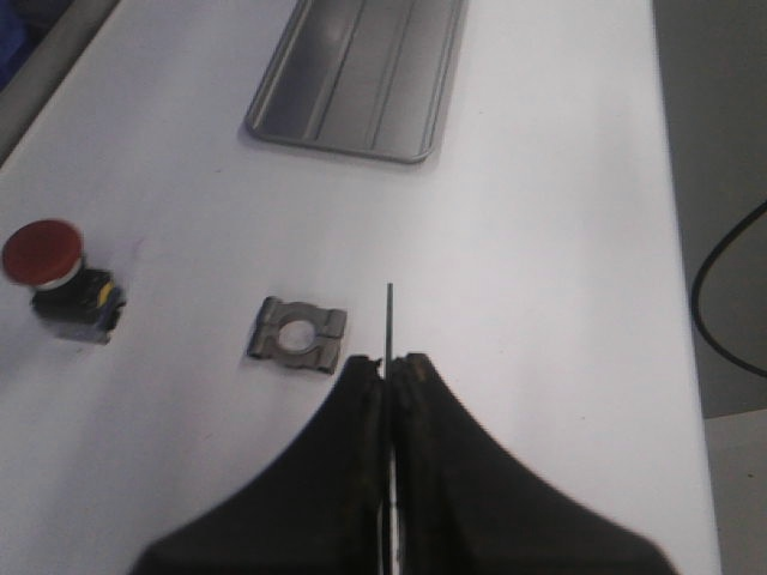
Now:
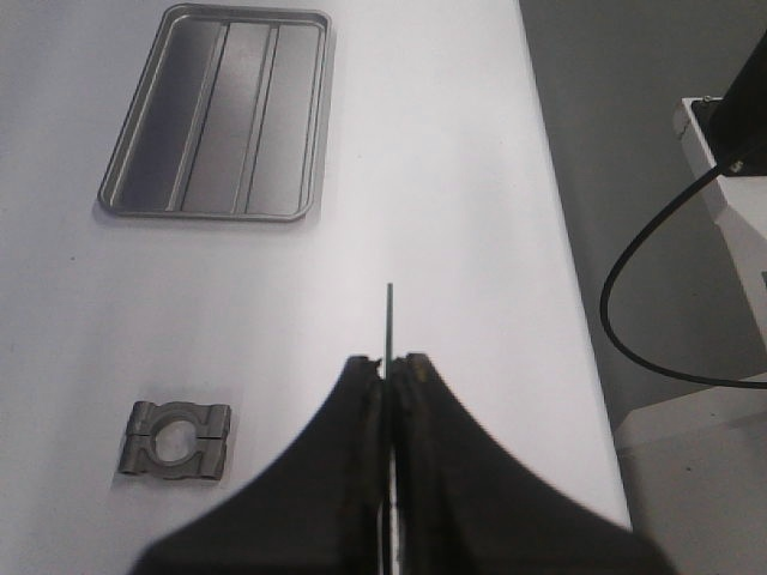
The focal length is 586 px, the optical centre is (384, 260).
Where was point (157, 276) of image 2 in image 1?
[290, 195]
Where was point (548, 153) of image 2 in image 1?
[668, 132]
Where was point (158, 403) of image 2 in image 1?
[286, 301]
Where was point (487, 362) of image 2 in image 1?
[586, 314]
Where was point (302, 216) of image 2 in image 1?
[422, 159]
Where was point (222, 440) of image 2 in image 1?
[338, 340]
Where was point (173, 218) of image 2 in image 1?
[307, 147]
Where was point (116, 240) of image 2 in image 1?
[257, 159]
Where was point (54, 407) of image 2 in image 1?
[196, 291]
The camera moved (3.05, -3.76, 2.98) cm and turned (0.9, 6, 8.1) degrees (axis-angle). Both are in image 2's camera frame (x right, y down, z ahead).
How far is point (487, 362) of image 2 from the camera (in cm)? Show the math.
Match in image 1: (586, 314)
Lens distortion: small
Corrected for the turn = (586, 314) rotated by (-0.9, -6, -8.1) degrees = (526, 298)
Disparity in y = 298 - 362 = -64 px
Pixels from centre = 298 - 260 = 38 px
Depth = (focal length * move down - pixels from centre * move ahead) / disparity = (586 * (-3.76) - 38 * 2.98) / (-64) = (-2203.36 - 113.24) / (-64) = -2316.6 / (-64) = 36.2 cm
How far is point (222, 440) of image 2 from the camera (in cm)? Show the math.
Match in image 1: (338, 340)
Lens distortion: small
Corrected for the turn = (338, 340) rotated by (-0.9, -6, -8.1) degrees = (288, 361)
Disparity in y = 361 - 440 = -79 px
Pixels from centre = 361 - 260 = 101 px
Depth = (focal length * move down - pixels from centre * move ahead) / disparity = (586 * (-3.76) - 101 * 2.98) / (-79) = (-2203.36 - 300.98) / (-79) = -2504.34 / (-79) = 31.7 cm
